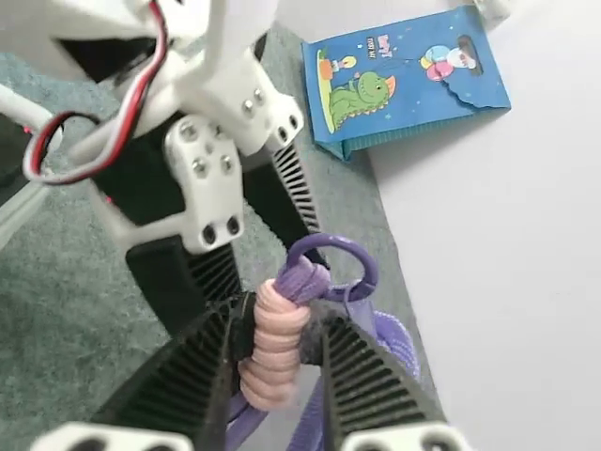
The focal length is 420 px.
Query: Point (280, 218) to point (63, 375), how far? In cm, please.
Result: ~18.7 cm
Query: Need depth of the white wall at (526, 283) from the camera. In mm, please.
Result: ~510 mm
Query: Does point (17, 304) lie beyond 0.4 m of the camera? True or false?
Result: false
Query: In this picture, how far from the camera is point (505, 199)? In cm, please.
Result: ~54.9 cm
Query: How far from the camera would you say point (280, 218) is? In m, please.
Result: ~0.172 m
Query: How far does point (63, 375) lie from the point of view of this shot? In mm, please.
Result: ~257 mm
